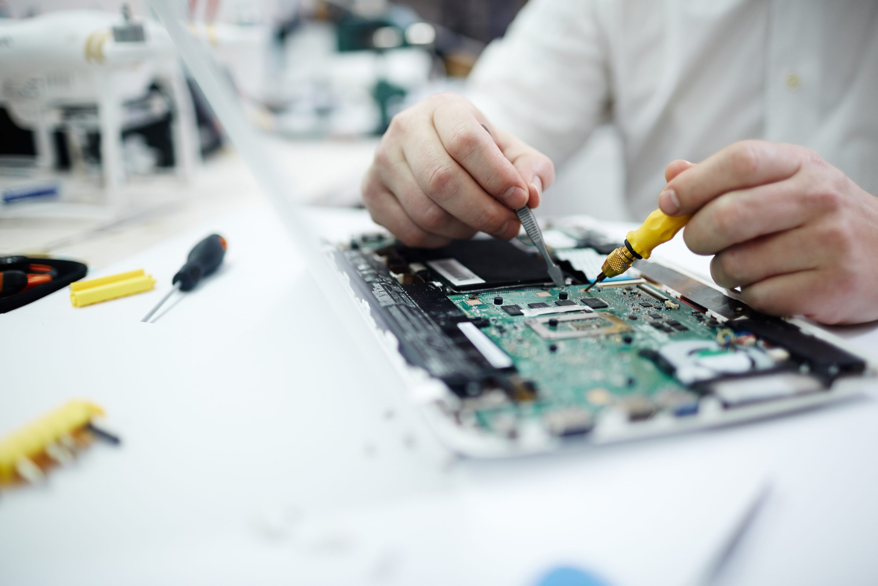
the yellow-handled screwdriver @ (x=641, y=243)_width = 1.9 centimeters.
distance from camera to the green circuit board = 32.1 centimeters.
